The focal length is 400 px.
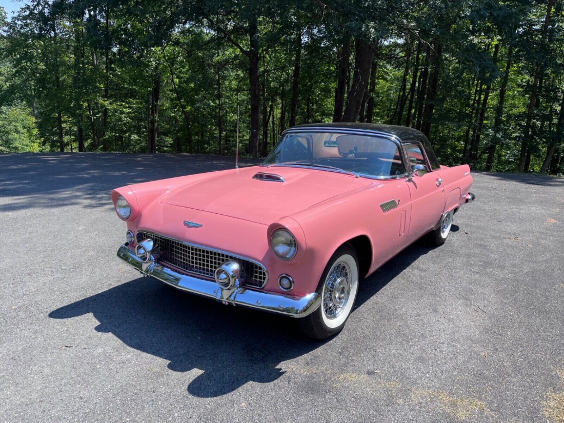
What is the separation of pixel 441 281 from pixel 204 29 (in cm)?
1608

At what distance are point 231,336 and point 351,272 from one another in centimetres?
106

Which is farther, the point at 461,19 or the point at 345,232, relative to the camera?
the point at 461,19

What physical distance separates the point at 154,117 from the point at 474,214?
22515 mm

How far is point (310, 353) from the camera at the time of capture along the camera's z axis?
286 centimetres

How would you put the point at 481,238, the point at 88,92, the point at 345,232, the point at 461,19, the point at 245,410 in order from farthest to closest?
the point at 88,92 > the point at 461,19 > the point at 481,238 > the point at 345,232 > the point at 245,410

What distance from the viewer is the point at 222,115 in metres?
30.7

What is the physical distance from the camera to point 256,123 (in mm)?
18188

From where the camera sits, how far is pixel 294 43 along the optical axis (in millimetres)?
14172

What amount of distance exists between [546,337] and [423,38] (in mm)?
10005

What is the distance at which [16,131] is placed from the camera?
3738 cm

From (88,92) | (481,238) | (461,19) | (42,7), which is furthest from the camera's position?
(88,92)

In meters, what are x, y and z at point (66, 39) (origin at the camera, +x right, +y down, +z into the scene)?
(-12.85, -10.24, 23.78)

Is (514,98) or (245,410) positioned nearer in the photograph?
(245,410)

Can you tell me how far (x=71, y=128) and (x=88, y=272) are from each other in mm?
31607

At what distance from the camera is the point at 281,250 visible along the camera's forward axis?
2.61 meters

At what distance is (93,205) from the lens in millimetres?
6895

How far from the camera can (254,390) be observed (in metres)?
2.44

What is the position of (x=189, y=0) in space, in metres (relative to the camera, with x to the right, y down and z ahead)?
(-2.89, -6.58, 12.46)

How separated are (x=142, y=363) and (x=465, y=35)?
39.0 feet

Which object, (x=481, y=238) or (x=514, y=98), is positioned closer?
(x=481, y=238)

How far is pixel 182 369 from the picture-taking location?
102 inches

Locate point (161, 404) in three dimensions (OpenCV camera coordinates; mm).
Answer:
(-685, 1100, 2277)
